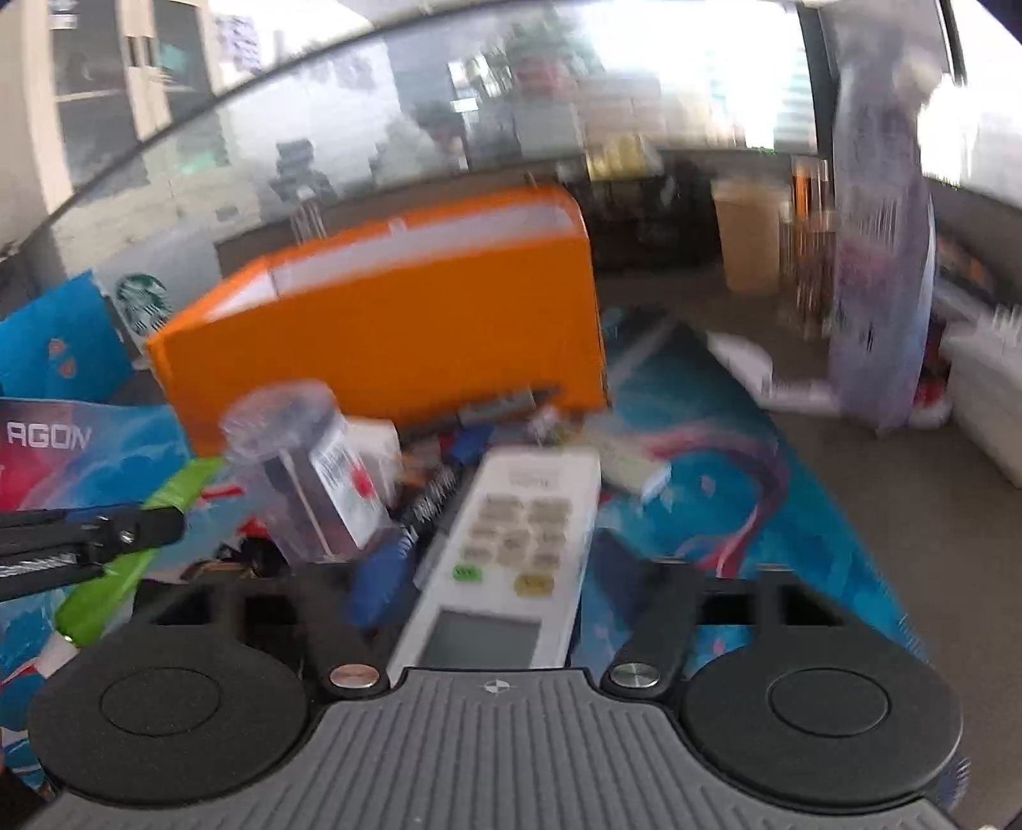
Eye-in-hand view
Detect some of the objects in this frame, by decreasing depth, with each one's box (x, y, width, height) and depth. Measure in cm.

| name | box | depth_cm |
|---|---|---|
| pen holder | [779, 210, 58, 130] | 27.3 |
| orange box | [147, 186, 460, 269] | 24.2 |
| white eraser | [565, 427, 106, 75] | 21.7 |
| colorful desk mat | [571, 308, 350, 368] | 19.4 |
| clear plastic container | [220, 381, 166, 185] | 15.4 |

